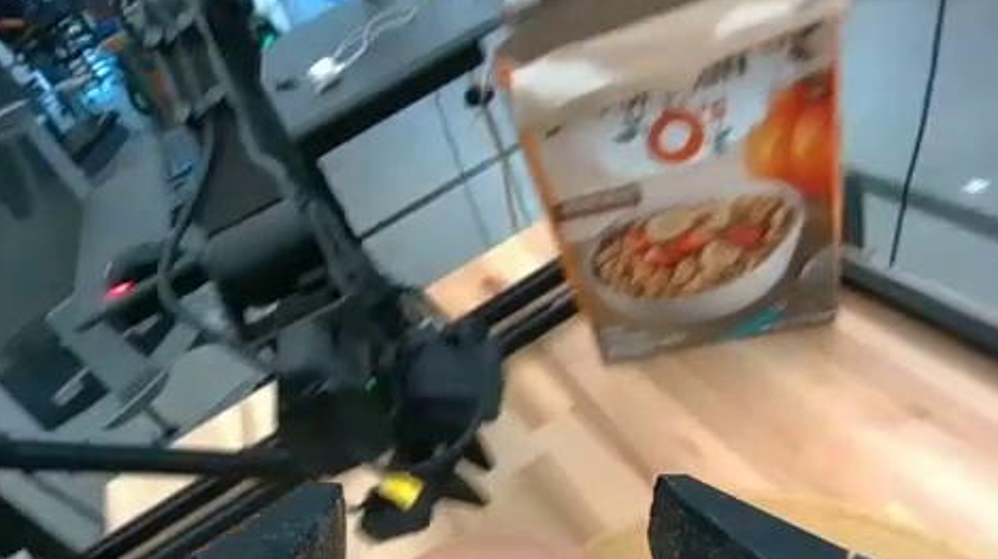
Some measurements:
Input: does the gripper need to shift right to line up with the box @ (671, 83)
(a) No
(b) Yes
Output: (b)
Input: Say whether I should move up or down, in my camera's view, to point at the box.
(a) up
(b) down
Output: (a)
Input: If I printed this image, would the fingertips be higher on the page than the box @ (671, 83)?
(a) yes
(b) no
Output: (b)
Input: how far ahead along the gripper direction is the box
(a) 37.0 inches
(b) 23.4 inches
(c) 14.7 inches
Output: (c)
